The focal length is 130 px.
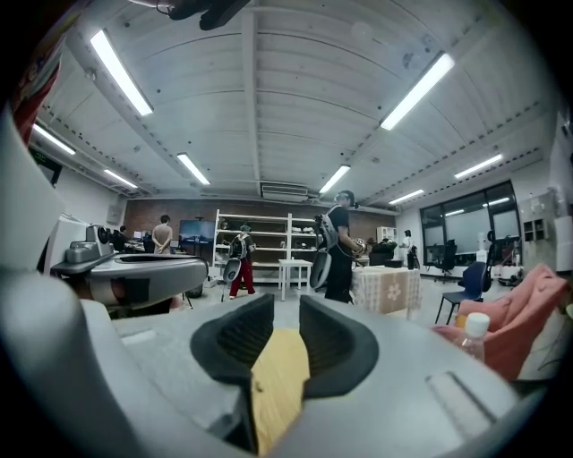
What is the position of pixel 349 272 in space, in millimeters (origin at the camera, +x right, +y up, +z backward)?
(699, -447, -1374)

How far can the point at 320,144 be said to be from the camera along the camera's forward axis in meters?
2.335

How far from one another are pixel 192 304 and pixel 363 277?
9.327 ft

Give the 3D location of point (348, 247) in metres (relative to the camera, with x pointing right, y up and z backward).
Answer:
(0.706, -0.177, -1.436)

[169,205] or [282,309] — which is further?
[169,205]

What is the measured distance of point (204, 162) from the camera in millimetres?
2813

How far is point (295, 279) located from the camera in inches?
155.47

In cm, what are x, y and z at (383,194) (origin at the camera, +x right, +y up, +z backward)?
(345.3, 130.9, -409.9)

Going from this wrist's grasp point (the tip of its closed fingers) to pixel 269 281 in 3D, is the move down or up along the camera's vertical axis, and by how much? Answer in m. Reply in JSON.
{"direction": "down", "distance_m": 1.456}

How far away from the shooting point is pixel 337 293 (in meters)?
1.344

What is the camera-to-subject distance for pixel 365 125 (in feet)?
5.642

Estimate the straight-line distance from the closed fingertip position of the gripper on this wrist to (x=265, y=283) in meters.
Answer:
4.286

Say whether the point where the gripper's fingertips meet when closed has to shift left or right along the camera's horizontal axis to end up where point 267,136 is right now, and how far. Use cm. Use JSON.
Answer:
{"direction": "left", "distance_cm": 32.8}

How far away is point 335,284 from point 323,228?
638 mm

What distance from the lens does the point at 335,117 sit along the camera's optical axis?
66.17 inches

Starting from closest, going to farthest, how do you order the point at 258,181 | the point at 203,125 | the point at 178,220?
1. the point at 203,125
2. the point at 258,181
3. the point at 178,220

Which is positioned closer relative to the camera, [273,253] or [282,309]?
[282,309]

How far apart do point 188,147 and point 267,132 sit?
1.727 meters

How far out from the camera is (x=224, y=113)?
5.273 feet

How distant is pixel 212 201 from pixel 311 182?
3530mm

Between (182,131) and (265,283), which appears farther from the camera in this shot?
(265,283)

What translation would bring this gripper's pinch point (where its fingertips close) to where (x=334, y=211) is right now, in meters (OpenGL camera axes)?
(0.576, 0.287, -1.419)

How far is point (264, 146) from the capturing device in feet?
8.005

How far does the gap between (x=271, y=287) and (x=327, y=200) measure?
11.543 feet

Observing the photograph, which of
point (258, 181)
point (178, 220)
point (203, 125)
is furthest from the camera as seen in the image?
point (178, 220)

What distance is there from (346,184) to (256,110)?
10.778ft

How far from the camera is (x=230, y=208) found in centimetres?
461.1
